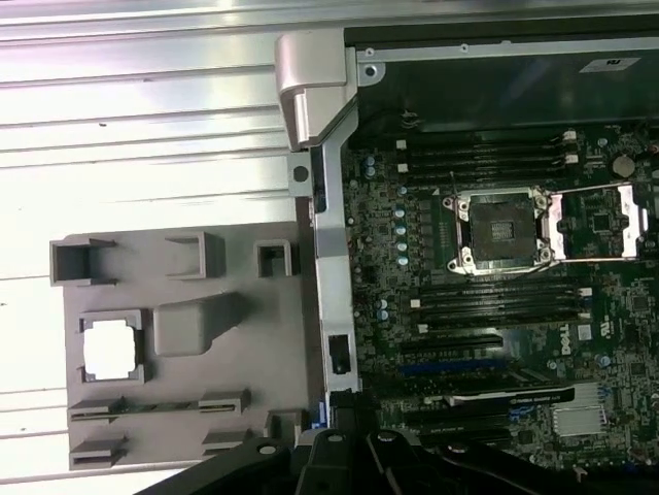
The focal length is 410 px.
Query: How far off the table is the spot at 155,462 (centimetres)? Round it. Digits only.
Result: 0
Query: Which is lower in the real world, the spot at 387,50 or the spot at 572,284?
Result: spot at 572,284
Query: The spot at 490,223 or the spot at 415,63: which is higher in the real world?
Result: spot at 415,63
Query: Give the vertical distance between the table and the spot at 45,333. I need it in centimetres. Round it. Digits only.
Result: 0
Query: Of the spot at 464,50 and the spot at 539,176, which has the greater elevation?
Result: spot at 464,50
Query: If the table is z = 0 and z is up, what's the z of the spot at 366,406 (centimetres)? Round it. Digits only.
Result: 22
